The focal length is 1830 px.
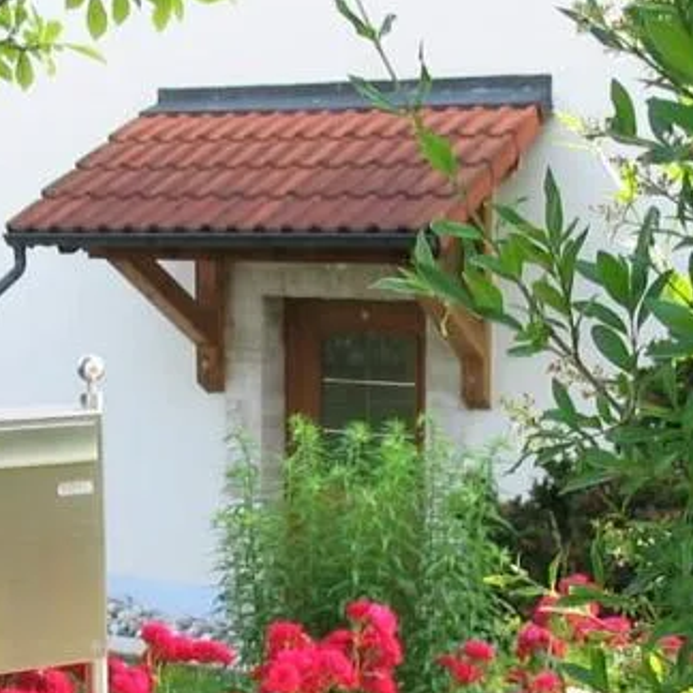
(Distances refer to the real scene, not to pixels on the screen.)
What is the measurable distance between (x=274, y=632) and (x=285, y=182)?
211 inches

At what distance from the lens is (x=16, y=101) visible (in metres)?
11.9

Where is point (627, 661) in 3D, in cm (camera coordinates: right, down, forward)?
(32, 36, 208)

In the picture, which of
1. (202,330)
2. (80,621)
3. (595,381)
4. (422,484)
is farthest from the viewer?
(202,330)

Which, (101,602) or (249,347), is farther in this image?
(249,347)

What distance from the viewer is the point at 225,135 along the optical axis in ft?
35.3

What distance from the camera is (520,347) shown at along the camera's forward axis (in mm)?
1981

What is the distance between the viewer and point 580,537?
28.1 feet

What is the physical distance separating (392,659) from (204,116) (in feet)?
22.3

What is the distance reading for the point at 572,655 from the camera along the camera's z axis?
4.63 m

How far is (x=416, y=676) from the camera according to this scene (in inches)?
280

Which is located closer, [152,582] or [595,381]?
[595,381]

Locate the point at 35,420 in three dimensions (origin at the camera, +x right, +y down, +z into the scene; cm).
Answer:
(-67, 16, 394)

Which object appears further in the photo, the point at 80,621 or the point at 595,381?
the point at 80,621

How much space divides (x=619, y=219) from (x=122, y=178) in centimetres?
865

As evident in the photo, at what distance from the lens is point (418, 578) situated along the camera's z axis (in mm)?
7248

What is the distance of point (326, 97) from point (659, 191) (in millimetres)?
8763

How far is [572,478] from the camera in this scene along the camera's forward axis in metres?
2.00

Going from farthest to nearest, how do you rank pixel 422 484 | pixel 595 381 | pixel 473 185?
pixel 473 185, pixel 422 484, pixel 595 381

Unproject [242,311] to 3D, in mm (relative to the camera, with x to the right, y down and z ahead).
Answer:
(-611, -207, 10774)

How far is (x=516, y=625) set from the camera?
19.6ft

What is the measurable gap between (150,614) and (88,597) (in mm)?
7158

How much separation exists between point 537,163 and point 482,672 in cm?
492
